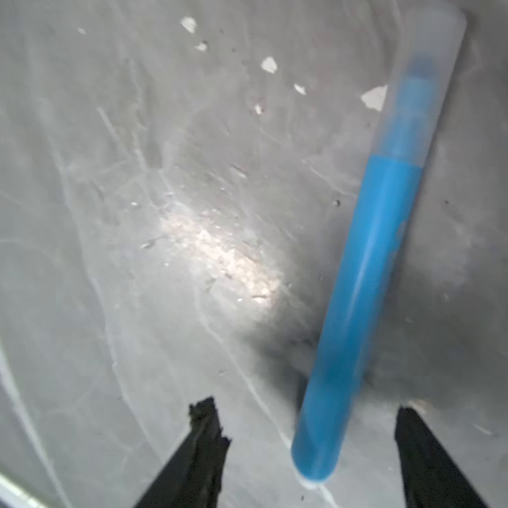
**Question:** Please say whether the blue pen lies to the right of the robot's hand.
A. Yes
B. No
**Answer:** A

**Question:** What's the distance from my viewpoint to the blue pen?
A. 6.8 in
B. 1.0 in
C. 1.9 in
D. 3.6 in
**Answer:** D

